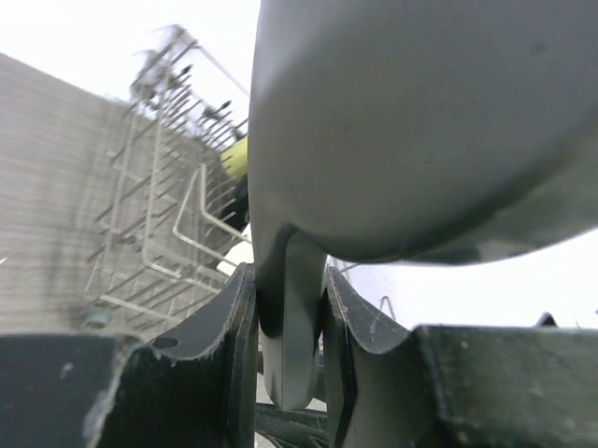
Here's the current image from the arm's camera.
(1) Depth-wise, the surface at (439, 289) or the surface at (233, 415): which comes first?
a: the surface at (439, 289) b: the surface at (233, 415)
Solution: b
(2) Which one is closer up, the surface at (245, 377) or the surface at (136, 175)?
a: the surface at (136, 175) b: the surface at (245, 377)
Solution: b
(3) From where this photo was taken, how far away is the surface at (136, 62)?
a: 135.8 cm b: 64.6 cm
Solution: b
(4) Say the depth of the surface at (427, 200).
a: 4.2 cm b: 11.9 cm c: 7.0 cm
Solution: c
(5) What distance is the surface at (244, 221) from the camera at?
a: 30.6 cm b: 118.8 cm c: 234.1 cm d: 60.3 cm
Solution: d
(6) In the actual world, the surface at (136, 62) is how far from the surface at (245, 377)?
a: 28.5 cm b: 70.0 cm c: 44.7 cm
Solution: b
